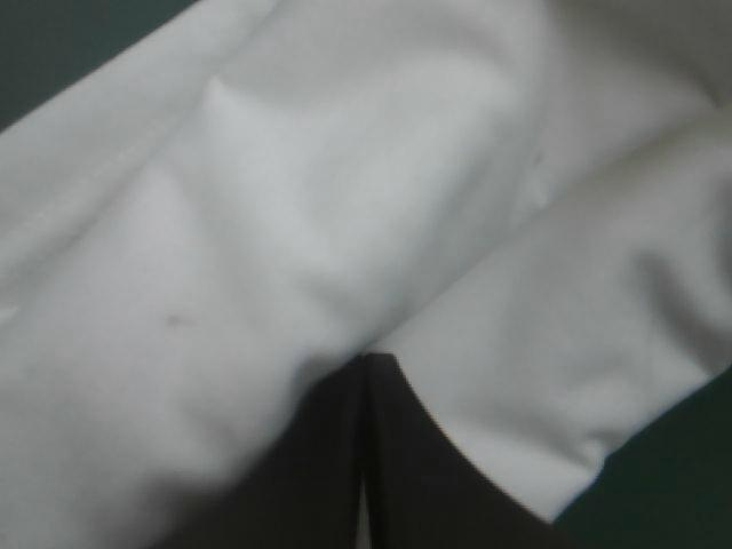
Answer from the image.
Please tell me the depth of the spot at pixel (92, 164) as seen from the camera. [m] About 0.108 m
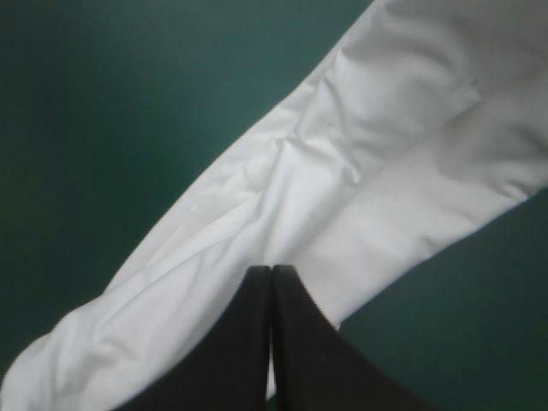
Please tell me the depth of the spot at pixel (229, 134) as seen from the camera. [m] About 0.284 m
